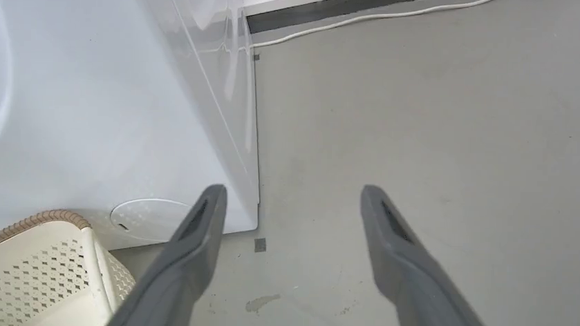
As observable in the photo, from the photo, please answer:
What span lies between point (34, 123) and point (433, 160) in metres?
0.50

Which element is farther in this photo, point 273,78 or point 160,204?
point 273,78

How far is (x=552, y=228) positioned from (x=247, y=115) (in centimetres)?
44.3

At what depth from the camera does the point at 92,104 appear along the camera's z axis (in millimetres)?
265

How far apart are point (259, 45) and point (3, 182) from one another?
57.7 centimetres

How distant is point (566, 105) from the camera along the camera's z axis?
54.4 cm

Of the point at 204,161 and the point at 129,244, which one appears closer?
the point at 204,161

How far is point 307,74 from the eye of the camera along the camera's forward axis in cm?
68.9

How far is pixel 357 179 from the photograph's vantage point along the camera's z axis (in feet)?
1.72

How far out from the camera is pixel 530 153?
50.3 cm

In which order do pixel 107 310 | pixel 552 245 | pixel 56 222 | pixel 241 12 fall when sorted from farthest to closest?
pixel 241 12, pixel 552 245, pixel 56 222, pixel 107 310

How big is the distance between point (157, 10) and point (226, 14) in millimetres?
287

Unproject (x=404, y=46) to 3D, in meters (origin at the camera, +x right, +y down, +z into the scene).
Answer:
(0.228, -0.234, 0.689)

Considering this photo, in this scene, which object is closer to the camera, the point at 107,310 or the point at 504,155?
the point at 107,310

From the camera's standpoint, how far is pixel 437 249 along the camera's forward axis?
1.445 feet

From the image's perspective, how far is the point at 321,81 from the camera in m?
0.67

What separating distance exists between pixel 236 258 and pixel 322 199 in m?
0.15

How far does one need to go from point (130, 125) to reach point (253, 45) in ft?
1.81

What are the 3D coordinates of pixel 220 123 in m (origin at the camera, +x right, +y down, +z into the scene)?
(-0.072, -0.040, 0.343)

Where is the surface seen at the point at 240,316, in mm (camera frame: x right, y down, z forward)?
(-64, 197, 423)

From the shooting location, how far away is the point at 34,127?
27.6cm

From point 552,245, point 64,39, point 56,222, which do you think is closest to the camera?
point 64,39

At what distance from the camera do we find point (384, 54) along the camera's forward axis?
687mm
